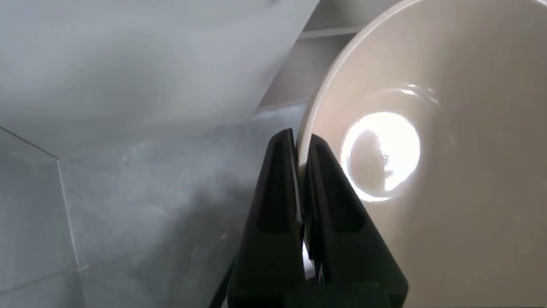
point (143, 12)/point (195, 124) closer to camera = point (143, 12)
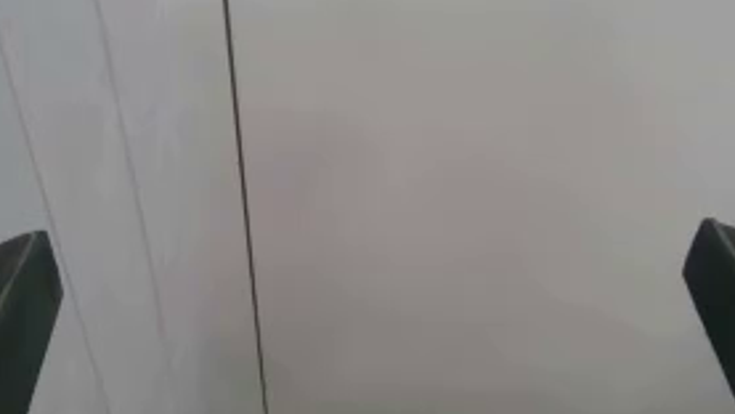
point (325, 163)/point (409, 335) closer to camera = point (325, 163)
